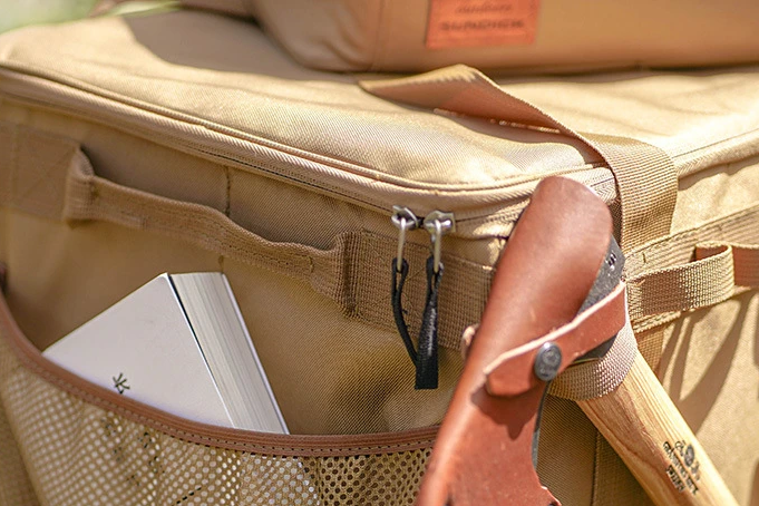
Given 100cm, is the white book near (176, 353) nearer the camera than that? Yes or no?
yes
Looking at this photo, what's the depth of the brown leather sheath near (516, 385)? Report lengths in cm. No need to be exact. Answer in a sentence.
The brown leather sheath near (516, 385) sits 70cm from the camera.
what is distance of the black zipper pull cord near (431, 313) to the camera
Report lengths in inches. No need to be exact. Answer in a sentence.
The black zipper pull cord near (431, 313) lies at roughly 29in from the camera.
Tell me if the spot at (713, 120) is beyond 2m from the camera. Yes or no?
no
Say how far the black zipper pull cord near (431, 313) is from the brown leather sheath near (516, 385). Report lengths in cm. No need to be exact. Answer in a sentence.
distance from the black zipper pull cord near (431, 313) to the brown leather sheath near (516, 385) is roughly 7cm
